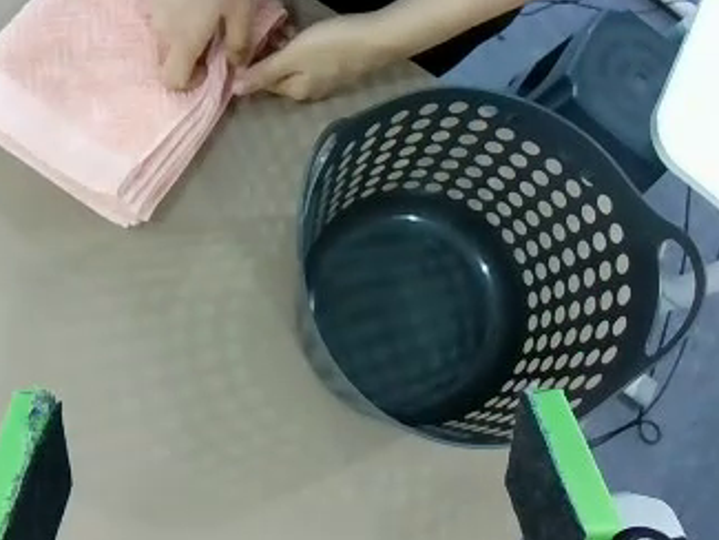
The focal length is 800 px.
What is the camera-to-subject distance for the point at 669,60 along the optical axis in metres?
1.429

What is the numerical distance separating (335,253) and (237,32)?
0.204 metres

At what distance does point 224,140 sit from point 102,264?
15.5 centimetres

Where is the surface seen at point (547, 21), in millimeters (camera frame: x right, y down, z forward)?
(490, -621, 1932)

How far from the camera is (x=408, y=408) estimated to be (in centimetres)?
67.8

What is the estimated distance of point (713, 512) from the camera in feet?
5.512

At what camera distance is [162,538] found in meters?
0.614

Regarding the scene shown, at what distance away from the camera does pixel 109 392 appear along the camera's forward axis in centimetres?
62.9

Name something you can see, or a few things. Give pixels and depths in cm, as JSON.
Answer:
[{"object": "towel", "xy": [107, 87], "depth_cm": 62.5}]

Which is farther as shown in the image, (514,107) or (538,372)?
(538,372)

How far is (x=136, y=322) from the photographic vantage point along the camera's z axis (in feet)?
2.123

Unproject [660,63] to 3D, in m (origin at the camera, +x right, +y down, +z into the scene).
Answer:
(0.584, -0.381, 1.425)

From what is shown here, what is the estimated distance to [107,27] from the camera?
635 millimetres

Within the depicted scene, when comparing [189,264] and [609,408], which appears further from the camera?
[609,408]

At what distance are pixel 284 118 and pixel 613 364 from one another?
366mm

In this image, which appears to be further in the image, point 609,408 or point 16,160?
point 609,408

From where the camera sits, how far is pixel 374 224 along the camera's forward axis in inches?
27.44

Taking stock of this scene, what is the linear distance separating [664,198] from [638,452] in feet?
2.016
